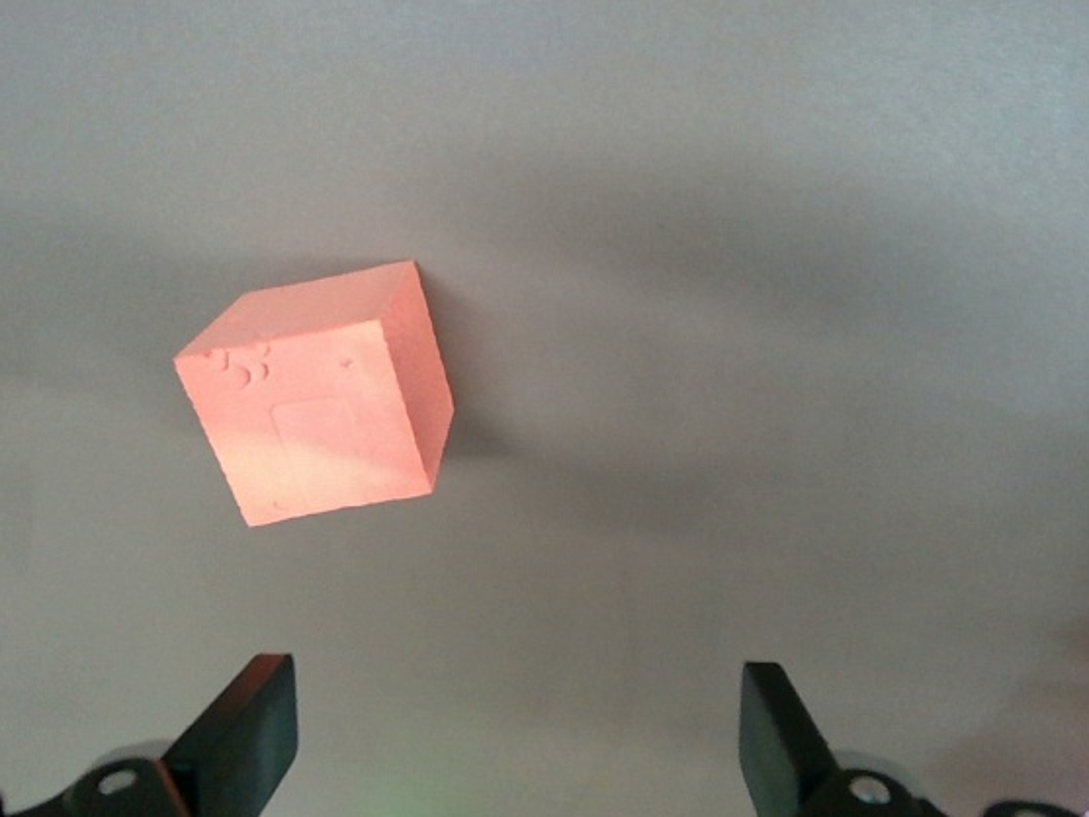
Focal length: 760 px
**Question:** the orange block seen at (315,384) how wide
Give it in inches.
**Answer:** I'd say 3.1in.

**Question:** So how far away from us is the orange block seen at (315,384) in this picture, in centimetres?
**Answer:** The orange block seen at (315,384) sits about 22.0cm away.

